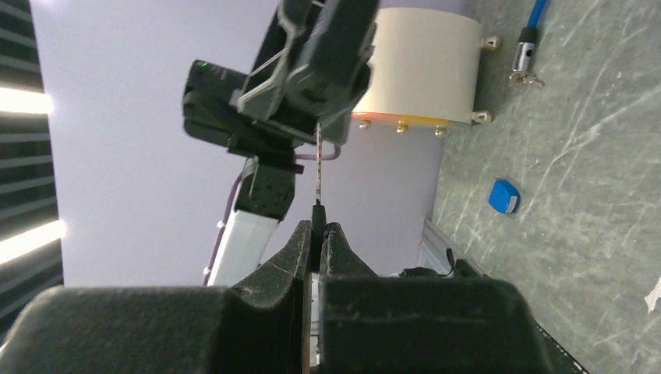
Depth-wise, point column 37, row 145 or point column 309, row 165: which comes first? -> point column 309, row 165
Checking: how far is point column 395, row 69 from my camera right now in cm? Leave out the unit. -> 53.4
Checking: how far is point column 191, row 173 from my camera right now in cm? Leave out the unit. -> 76.5
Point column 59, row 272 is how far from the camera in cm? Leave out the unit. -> 258.1
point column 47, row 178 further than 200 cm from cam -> yes
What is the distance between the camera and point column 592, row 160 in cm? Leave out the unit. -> 38.5
